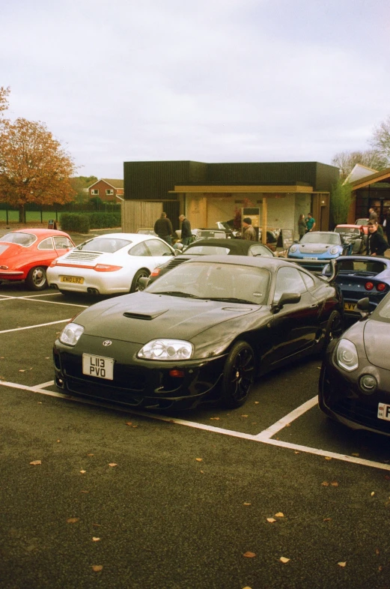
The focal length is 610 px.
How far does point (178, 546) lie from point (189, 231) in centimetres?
1953

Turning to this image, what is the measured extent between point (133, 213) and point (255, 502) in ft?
115

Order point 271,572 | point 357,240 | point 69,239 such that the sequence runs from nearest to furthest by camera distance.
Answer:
1. point 271,572
2. point 69,239
3. point 357,240

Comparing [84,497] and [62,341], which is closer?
[84,497]

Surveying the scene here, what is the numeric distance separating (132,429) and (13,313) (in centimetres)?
653

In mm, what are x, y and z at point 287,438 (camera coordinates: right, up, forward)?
(759, -1188, 5039)

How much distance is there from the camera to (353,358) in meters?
4.98

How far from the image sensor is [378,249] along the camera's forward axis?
1520cm

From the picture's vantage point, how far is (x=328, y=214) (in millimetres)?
44906

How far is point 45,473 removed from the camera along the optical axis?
4160mm

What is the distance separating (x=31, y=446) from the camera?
15.3 feet

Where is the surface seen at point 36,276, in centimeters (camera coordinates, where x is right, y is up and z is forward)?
(-372, 41, 1435)

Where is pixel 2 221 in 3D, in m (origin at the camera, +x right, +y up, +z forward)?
(-13.59, 5.16, 43.19)

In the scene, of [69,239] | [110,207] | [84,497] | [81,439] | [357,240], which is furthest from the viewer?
[110,207]

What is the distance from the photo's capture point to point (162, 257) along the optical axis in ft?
45.8

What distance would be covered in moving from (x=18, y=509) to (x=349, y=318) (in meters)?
7.10

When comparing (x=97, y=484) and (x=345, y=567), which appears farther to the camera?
(x=97, y=484)

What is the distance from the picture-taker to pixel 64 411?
550cm

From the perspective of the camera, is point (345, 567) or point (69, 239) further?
point (69, 239)

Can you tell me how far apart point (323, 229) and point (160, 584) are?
42705 mm

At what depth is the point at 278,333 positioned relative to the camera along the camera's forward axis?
646cm

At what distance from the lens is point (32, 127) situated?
142 feet

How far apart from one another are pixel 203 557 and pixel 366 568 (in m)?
0.84
